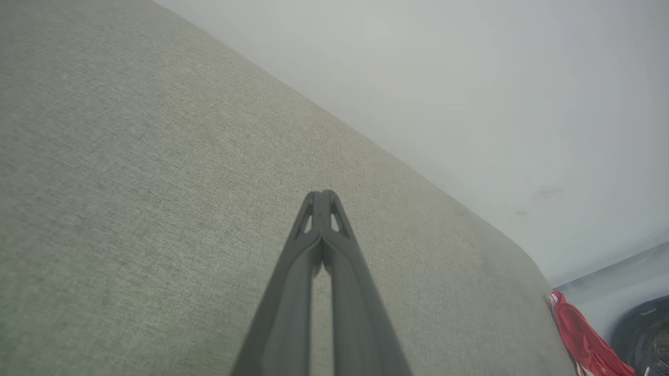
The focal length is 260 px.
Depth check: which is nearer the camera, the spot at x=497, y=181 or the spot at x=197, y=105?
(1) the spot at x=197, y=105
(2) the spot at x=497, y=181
1
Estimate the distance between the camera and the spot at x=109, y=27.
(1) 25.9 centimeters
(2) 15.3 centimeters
1
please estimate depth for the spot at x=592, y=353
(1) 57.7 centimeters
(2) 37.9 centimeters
2
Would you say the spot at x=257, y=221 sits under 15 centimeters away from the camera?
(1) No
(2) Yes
1
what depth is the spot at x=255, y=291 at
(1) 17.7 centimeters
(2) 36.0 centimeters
1
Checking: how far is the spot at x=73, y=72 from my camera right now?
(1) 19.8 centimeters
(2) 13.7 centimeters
1
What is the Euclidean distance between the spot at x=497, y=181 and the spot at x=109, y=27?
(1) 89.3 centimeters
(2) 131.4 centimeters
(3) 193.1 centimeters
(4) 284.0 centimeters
1
